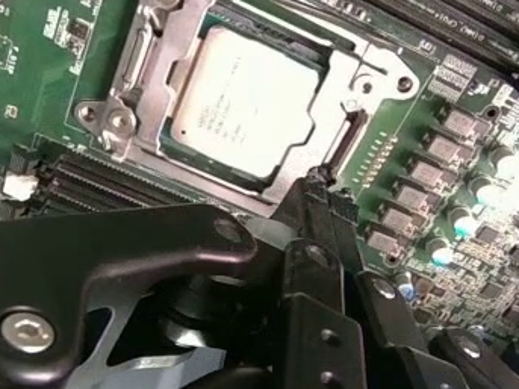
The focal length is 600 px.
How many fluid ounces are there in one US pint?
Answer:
16 fluid ounces
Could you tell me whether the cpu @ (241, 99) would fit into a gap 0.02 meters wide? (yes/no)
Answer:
no
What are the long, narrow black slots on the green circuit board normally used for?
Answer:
They are normally used for holding memory modules.
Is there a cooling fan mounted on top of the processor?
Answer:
No, there is no cooling fan mounted on top of the processor.
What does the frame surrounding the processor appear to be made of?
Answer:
The frame appears to be made of metal.
